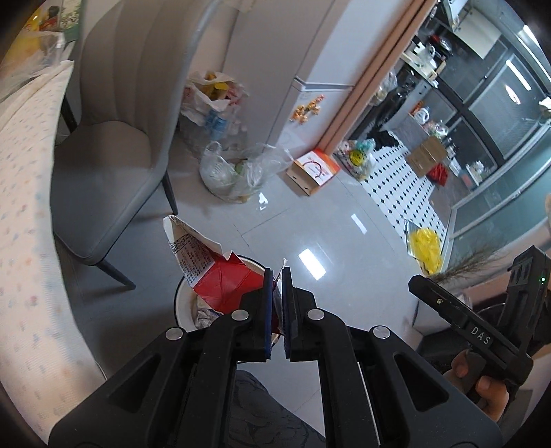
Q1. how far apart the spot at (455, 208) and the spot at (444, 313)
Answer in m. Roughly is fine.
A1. I get 2.96 meters.

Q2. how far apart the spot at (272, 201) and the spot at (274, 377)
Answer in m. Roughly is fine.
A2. I get 0.85 meters.

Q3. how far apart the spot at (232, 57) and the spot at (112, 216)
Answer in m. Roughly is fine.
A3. I get 0.94 meters.

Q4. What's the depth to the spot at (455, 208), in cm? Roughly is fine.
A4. The spot at (455, 208) sits about 204 centimeters away.

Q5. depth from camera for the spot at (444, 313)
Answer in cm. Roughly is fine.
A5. Roughly 12 centimeters.

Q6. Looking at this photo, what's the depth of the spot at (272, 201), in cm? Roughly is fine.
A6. Close to 110 centimeters.

